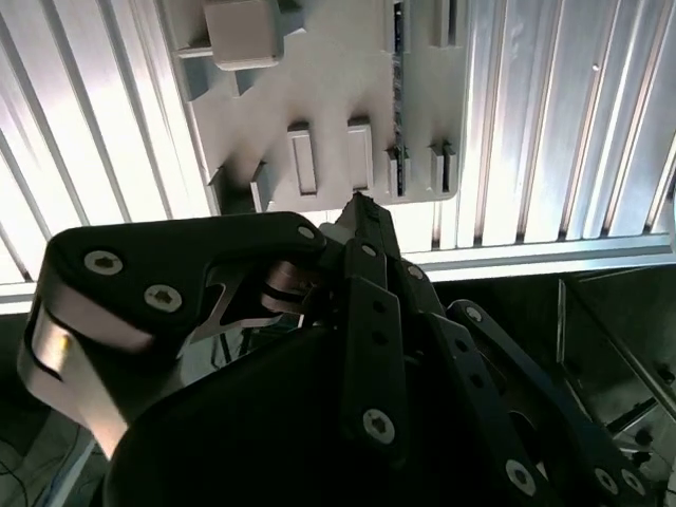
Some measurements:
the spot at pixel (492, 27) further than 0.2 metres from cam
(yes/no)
Yes.
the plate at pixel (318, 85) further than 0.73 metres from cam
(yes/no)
No.
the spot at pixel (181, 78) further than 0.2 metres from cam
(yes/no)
Yes.
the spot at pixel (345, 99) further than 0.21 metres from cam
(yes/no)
Yes.
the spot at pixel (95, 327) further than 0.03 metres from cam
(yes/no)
Yes.
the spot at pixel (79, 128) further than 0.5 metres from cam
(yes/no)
No.
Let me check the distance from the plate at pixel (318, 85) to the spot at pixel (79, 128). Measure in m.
Approx. 0.197 metres.
